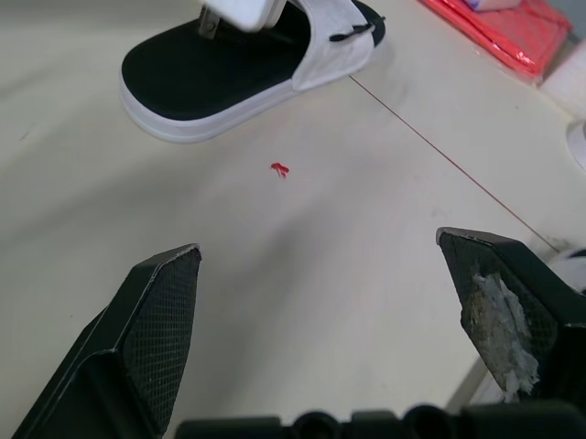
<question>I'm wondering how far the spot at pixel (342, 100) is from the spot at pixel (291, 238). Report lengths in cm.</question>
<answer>Around 14.3cm, point to point.</answer>
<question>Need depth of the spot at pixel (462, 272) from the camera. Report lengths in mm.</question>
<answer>About 88mm.</answer>
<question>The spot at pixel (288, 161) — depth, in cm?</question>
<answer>It's about 25.7cm away.</answer>
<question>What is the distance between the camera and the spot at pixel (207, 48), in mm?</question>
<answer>It's 243mm away.</answer>
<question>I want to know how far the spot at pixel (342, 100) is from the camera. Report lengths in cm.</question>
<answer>It's about 30.5cm away.</answer>
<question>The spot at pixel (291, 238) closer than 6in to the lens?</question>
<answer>no</answer>
